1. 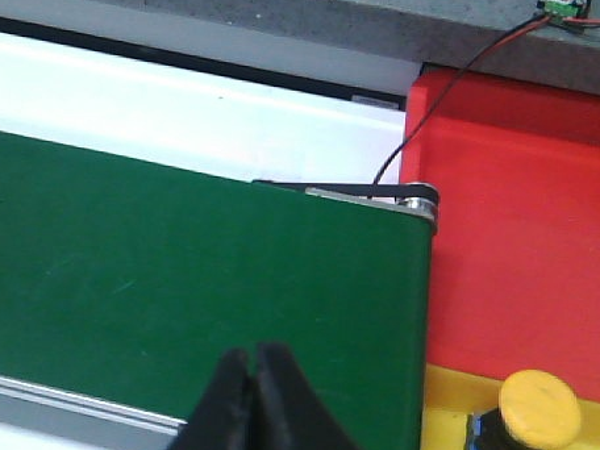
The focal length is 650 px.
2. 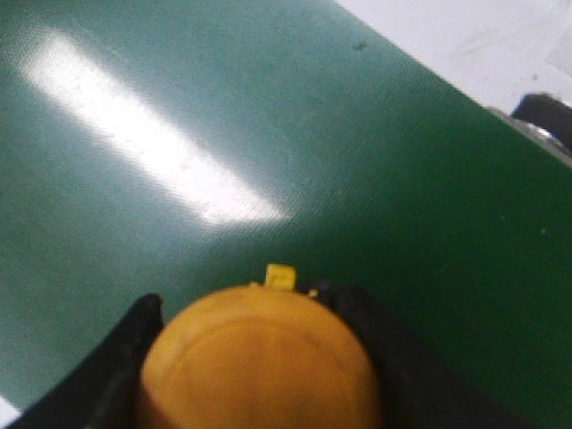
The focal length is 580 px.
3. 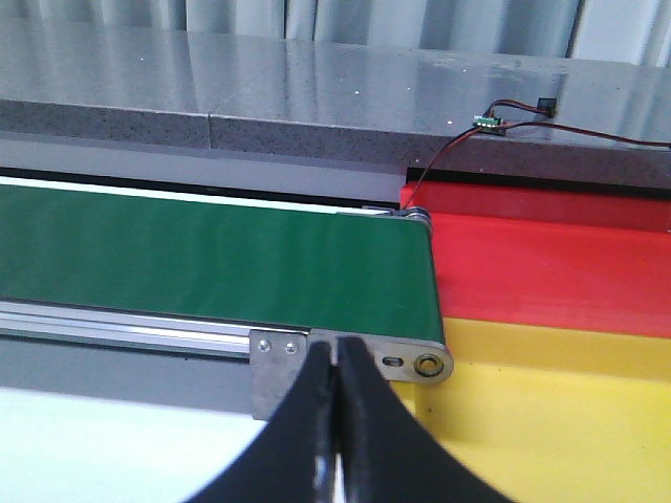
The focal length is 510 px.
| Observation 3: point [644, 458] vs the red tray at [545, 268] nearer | point [644, 458] |
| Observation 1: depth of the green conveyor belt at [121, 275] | 33.9cm |
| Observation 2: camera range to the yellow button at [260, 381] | 8.9cm |
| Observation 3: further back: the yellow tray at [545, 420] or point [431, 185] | point [431, 185] |
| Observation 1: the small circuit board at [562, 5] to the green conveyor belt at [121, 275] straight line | 34.5cm |
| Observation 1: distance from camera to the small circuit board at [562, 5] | 45.9cm |
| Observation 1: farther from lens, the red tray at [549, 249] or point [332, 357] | the red tray at [549, 249] |
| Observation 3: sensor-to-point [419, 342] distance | 28.6cm |
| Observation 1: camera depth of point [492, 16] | 46.8cm |
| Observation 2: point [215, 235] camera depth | 16.5cm |
